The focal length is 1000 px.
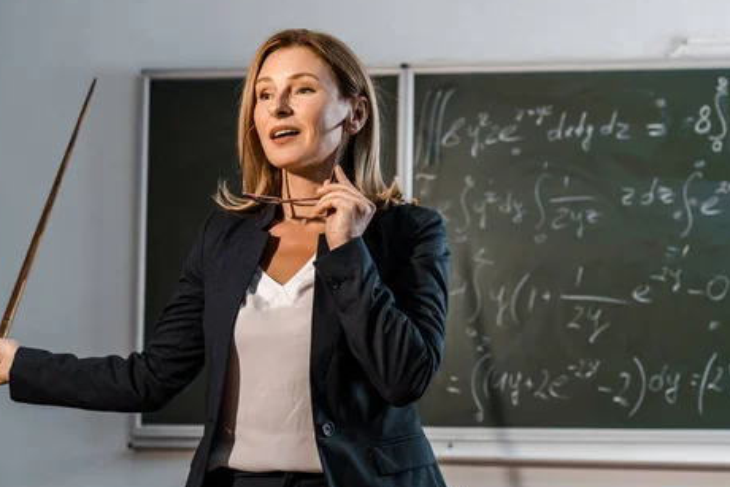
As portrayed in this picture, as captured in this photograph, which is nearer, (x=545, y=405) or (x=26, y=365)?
(x=26, y=365)

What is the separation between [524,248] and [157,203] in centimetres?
107

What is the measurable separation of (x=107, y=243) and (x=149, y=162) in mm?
269

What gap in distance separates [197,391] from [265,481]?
1.68 meters

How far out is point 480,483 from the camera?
109 inches

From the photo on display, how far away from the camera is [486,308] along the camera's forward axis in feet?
9.24

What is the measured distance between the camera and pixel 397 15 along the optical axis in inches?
117

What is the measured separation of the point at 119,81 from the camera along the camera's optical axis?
302cm

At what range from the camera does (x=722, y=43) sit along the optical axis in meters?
2.84

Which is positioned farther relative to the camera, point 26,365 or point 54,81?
point 54,81

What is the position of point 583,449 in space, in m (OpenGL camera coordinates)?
(0.61, -0.58, -2.74)

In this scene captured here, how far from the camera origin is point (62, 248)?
9.71 ft

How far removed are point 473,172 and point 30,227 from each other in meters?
1.32

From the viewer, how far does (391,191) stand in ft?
4.76

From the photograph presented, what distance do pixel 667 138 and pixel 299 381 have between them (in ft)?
6.22

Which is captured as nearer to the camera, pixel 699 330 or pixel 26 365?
pixel 26 365

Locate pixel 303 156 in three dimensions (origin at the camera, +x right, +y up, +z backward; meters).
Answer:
(-0.08, 0.12, -1.38)

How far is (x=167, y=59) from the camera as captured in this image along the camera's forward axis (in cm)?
302

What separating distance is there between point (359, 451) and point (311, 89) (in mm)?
510

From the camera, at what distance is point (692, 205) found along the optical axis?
2.79 m

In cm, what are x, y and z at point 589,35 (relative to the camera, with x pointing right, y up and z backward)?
(66, 61, -290)
